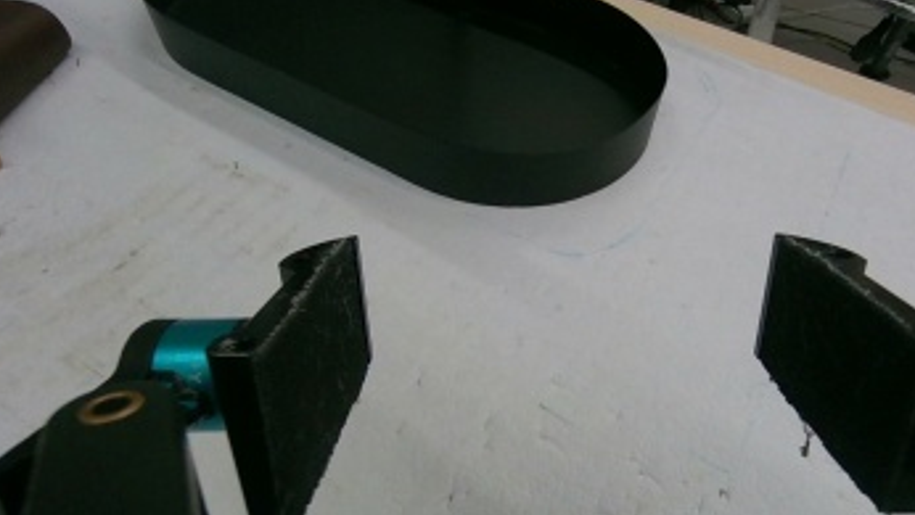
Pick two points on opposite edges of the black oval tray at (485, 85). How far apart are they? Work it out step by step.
Real span ≈ 20.8 cm
Edges: (241, 96), (659, 96)
Apparent span = 659 − 241 = 418 px
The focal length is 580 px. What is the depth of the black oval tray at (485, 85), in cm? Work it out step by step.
Depth = focal length × real span / apparent span = 580 × 20.8 / 418 = 28.9 cm
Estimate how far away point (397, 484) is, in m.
0.174
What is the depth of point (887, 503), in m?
0.082
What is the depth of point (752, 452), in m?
0.189
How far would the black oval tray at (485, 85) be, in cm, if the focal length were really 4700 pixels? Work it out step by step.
Depth = focal length × real span / apparent span = 4700 × 20.8 / 418 = 233.9 cm
